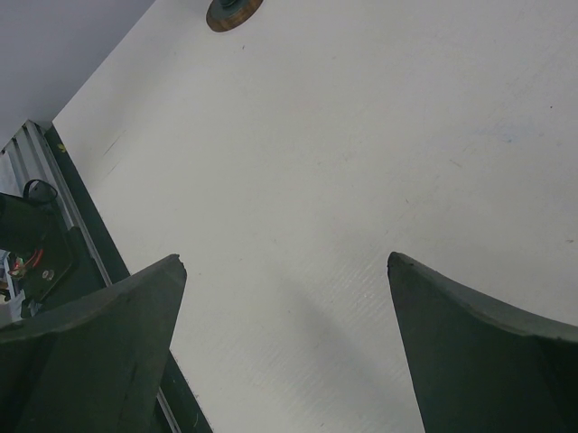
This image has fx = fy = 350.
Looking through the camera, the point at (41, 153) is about 567 millimetres away.
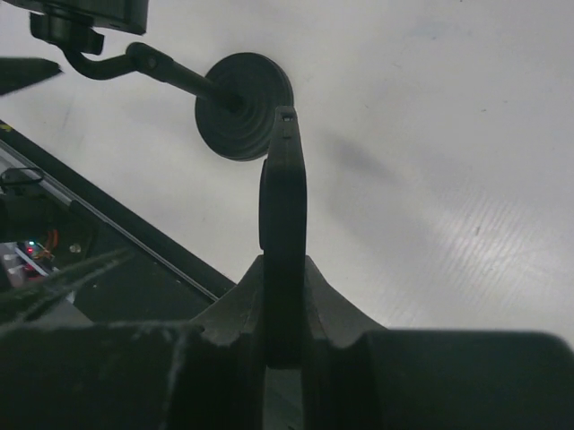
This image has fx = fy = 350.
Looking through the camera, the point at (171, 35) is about 406 millimetres away.
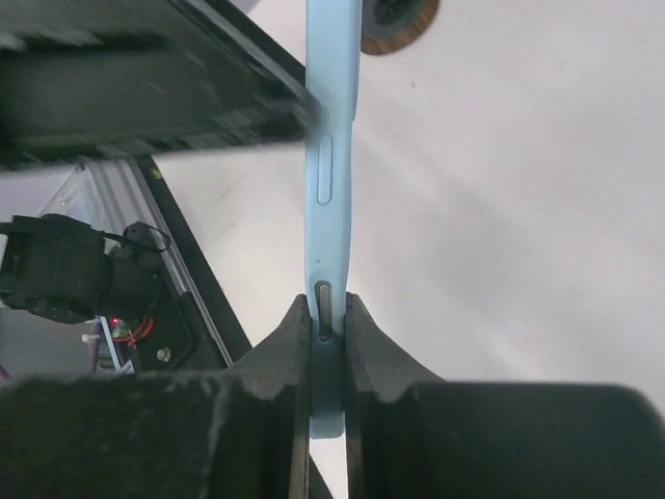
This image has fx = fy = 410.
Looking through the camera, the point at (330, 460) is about 310 millimetres away.
